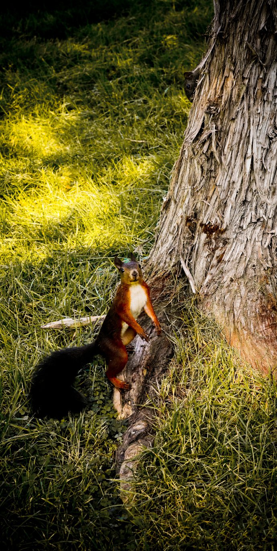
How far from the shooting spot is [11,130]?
4.77 m

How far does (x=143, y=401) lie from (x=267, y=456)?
0.70m

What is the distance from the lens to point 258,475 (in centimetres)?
192

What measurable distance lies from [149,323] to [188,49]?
4484 mm

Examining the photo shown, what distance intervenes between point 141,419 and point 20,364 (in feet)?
2.74

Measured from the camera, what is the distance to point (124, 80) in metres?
5.25

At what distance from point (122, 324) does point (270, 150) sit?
4.19 feet

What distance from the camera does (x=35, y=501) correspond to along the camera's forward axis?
191cm

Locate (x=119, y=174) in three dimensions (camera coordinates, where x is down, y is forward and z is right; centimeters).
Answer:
(-102, 411, -19)

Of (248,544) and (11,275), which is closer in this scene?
(248,544)

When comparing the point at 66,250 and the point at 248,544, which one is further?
the point at 66,250

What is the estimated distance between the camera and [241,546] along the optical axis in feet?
5.58

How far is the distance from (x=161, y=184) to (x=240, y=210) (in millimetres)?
1682

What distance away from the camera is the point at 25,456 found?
209cm

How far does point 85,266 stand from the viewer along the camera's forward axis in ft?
10.5

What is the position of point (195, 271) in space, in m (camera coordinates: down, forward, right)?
(-0.03, 2.63, 0.37)

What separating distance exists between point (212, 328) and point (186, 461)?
81 centimetres

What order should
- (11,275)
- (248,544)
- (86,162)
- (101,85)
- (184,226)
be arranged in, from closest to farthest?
(248,544), (184,226), (11,275), (86,162), (101,85)

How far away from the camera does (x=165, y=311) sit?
2.59 meters

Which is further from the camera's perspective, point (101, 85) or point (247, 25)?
point (101, 85)

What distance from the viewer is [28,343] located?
2.67 m

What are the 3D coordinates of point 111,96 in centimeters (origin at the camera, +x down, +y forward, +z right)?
(-226, 512, -34)

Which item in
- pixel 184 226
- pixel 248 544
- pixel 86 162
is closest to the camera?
pixel 248 544
